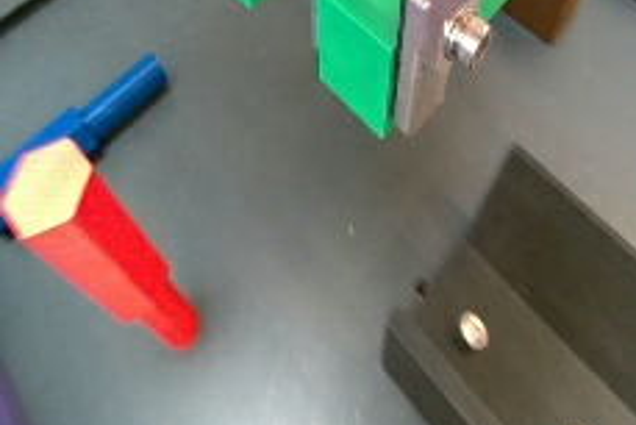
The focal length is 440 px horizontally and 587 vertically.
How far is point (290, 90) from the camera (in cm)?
24.8
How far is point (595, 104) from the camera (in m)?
0.24
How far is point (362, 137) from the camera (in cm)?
23.4
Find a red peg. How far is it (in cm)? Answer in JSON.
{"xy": [56, 204], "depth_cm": 10.9}
